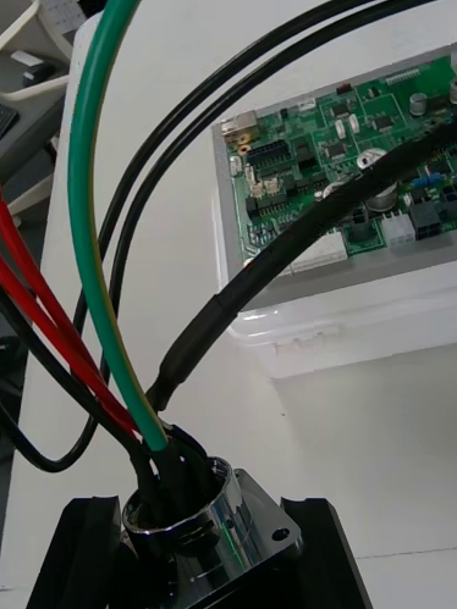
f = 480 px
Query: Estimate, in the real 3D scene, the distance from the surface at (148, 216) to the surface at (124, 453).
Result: ~26.6cm
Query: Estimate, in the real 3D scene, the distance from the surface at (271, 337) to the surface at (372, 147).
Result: ~13.2cm
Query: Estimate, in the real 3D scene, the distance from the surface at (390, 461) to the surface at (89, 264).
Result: ~31.9cm
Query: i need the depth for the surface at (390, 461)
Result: Approximately 34.5cm.
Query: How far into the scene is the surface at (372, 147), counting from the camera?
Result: Maybe 28.9cm.
